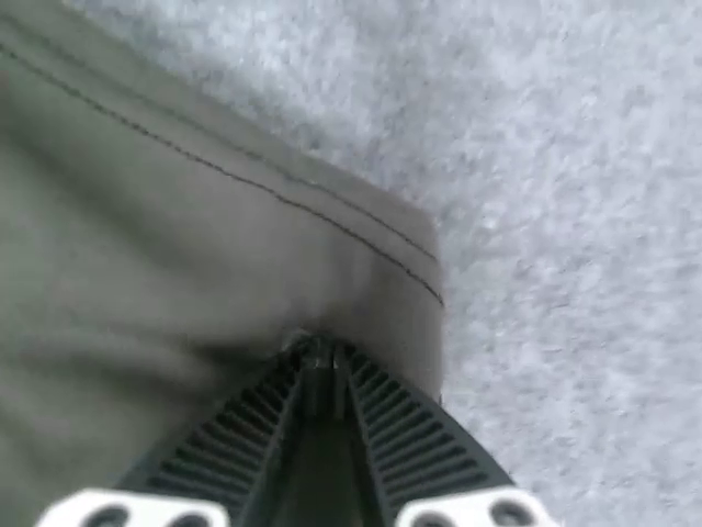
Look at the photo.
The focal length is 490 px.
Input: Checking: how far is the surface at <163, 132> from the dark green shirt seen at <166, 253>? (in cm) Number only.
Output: 3.2
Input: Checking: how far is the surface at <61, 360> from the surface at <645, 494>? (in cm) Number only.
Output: 24.7
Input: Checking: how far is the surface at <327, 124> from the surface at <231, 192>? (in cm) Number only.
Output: 4.4
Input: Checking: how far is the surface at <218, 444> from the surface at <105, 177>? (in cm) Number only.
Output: 7.7
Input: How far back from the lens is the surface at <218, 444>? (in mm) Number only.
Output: 90
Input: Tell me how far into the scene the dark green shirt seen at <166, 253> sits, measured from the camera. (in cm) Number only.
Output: 13.2
